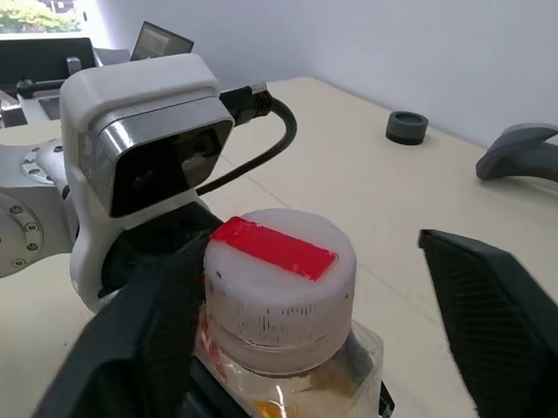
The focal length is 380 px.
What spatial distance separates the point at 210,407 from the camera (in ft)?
0.35

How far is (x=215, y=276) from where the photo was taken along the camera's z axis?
0.10 m

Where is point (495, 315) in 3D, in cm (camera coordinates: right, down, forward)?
(4.0, 2.0, 7.0)

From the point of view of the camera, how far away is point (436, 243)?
0.10m

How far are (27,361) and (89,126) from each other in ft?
0.81

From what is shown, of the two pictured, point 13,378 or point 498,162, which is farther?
point 498,162

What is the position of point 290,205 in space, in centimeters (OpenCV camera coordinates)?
(1.4, -0.4, 44.4)

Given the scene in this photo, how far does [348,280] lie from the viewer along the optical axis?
9.7cm

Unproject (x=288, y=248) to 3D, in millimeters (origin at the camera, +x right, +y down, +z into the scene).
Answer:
(3, 10, 100)

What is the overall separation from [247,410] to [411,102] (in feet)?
2.25

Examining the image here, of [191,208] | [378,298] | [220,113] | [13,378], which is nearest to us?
[220,113]

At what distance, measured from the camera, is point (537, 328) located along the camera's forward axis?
62mm

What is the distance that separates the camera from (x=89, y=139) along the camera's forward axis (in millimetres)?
109

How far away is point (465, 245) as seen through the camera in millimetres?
85

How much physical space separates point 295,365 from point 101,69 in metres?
0.10

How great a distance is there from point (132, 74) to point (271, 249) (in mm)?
66

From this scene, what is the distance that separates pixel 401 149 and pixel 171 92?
0.53 m

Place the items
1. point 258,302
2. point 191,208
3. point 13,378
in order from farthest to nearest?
point 13,378
point 191,208
point 258,302

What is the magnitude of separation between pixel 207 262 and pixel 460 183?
0.49m

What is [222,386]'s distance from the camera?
4.26 inches

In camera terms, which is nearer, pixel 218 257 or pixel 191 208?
pixel 218 257

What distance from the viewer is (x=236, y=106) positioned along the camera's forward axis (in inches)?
5.62
